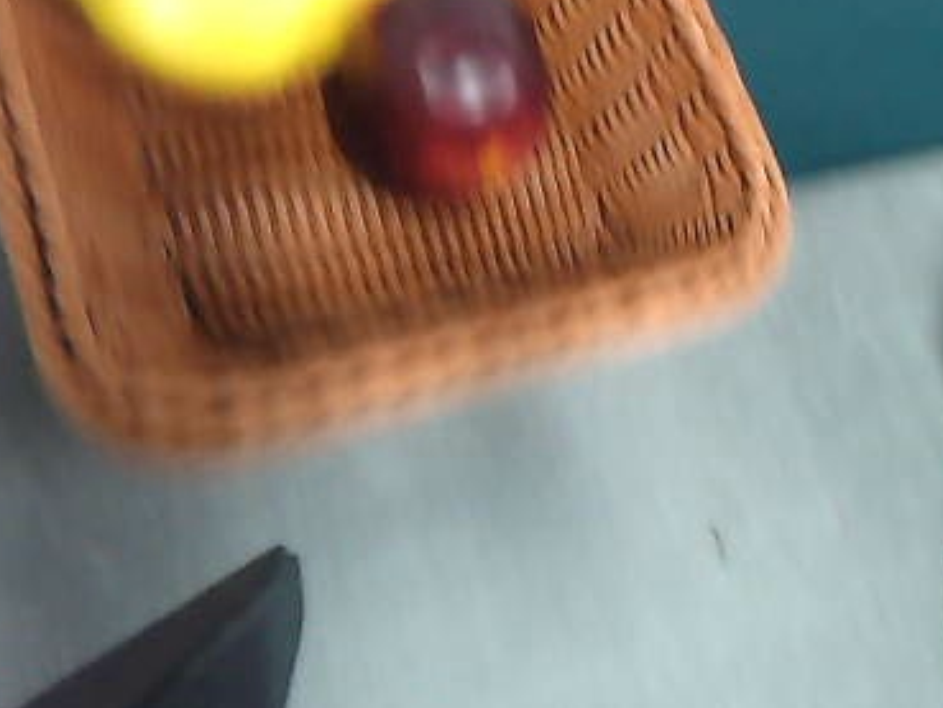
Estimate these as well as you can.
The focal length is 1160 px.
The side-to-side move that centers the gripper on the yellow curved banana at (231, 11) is 10.6 cm left.
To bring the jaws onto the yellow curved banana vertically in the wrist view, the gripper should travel 3.4 cm up.
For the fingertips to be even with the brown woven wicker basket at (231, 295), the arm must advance 20.3 cm.
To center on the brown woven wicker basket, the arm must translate left.
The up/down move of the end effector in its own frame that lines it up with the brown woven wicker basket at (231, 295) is 4.4 cm down.
